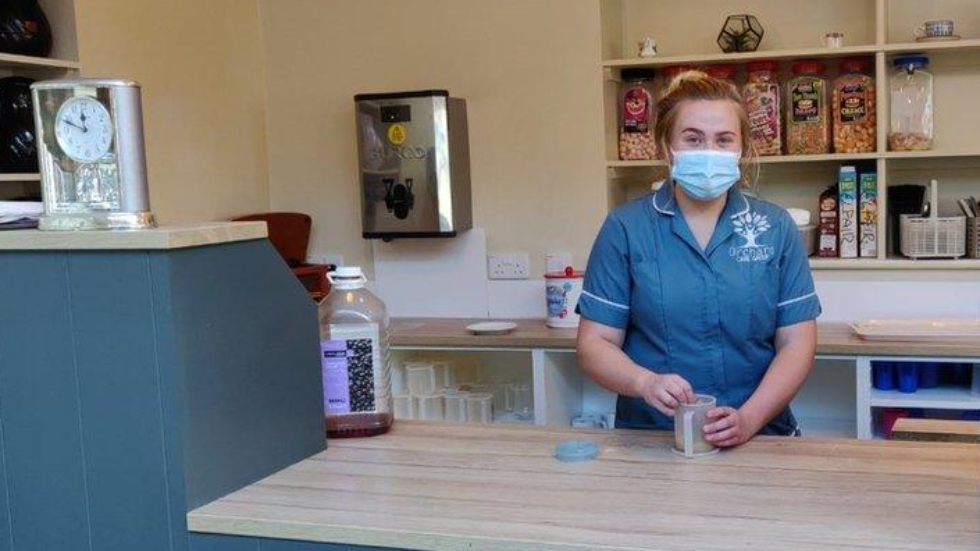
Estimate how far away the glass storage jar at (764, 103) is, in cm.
357.6
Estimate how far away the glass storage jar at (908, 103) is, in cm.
352.5
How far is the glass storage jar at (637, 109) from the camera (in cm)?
370.3
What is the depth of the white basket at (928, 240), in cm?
342.2
